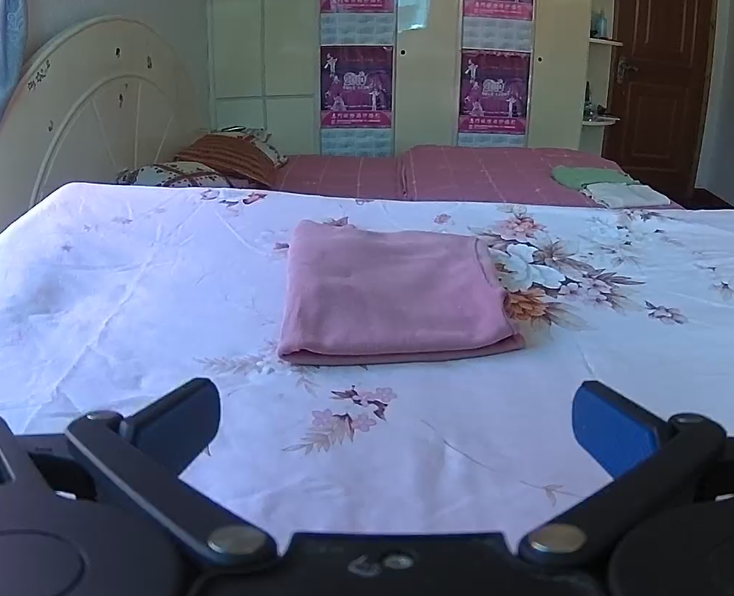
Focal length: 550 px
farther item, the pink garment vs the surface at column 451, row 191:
the surface at column 451, row 191
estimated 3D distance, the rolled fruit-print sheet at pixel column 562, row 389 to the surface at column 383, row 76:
not in view
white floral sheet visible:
yes
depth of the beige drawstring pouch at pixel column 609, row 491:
not in the image
